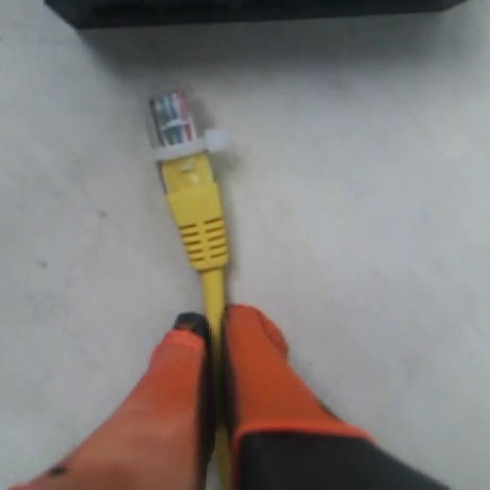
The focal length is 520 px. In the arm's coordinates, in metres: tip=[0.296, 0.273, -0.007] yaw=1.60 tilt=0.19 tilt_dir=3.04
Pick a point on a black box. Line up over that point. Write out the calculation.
Black box: at (87, 2)
Going straight down, the gripper lands at: (216, 353)
Error right in the picture ≈ -0.025 m
Error up in the picture ≈ 0.073 m
Picture right, in the arm's axes = (cos(yaw), sin(yaw)) = (cos(1.60), sin(1.60)) = (-0.029, 1.000)
Picture up, in the arm's axes = (-sin(yaw), cos(yaw)) = (-1.000, -0.029)
Move = error right × picture right + error up × picture up = -0.025 × (-0.029, 1.000) + 0.073 × (-1.000, -0.029) = (-0.072, -0.027) m
Goal = tip + move = (0.296, 0.273) + (-0.072, -0.027) = (0.224, 0.246) m
Length of the move = √((-0.072)² + (-0.027)²) = 0.077 m
Lined up before moving (within 0.02 m)? 0.077 ≥ 0.02, so no
